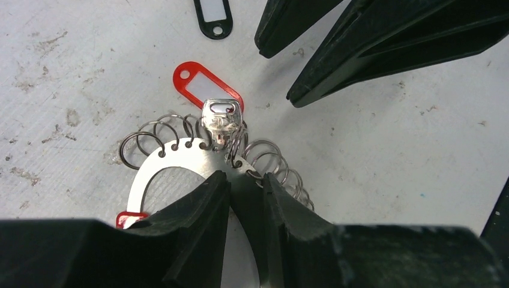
the red oblong tag located at column 198, row 84 separation from fingertips:
6.4 centimeters
the small key located at column 221, row 112 separation from fingertips:
4.0 centimeters
